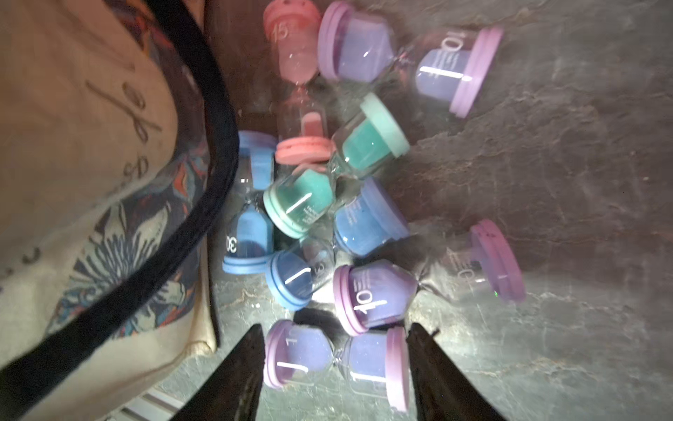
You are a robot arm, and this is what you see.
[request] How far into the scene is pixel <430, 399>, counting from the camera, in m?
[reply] roughly 0.080 meters
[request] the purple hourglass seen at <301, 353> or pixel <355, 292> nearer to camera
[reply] pixel <355, 292>
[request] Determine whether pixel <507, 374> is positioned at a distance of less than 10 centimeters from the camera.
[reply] no
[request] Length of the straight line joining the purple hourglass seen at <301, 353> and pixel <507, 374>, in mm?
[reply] roughly 138 millimeters
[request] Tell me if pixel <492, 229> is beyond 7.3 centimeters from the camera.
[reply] yes
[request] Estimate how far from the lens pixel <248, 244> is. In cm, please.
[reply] roughly 18.7 centimeters
